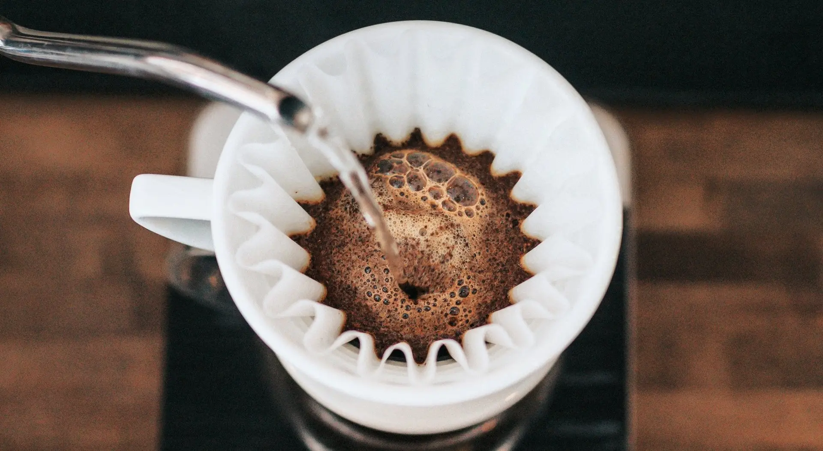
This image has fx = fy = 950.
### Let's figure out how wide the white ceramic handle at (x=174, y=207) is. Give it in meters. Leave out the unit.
0.026

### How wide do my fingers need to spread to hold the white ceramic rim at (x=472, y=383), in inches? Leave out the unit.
4.2

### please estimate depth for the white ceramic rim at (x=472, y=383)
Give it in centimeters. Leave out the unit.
25.8

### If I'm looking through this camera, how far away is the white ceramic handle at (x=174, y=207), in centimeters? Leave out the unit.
27.5

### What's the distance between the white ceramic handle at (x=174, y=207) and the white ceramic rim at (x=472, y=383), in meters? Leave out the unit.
0.099

